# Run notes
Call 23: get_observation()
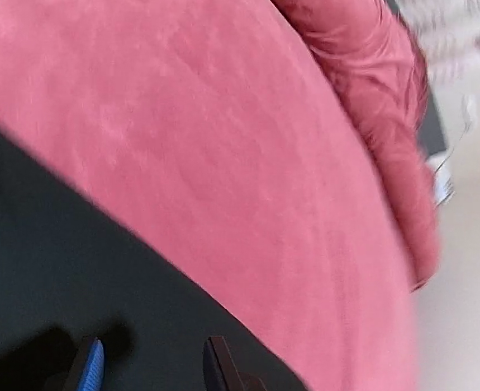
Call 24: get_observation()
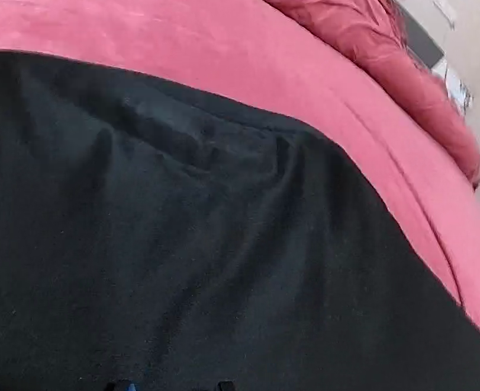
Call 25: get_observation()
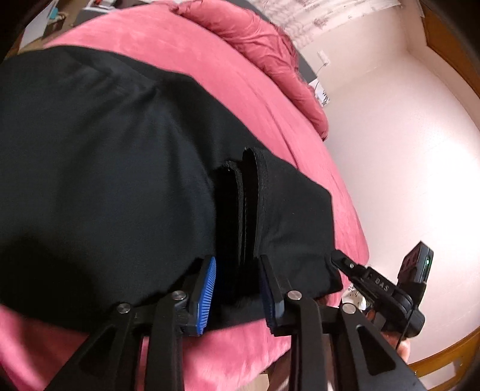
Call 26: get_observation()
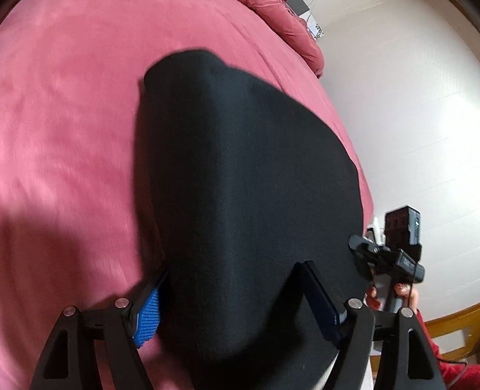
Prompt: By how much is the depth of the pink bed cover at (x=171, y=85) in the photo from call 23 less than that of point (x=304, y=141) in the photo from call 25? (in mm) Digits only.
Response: 405

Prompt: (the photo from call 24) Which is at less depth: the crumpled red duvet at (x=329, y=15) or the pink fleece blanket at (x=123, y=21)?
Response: pink fleece blanket

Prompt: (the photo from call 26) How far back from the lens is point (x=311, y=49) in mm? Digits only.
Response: 1160

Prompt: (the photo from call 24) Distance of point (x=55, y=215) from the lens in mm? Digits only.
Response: 130

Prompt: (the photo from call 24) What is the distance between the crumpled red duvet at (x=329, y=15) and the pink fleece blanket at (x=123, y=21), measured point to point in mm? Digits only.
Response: 997

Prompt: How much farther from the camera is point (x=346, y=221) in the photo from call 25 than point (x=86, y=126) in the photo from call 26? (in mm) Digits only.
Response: 572

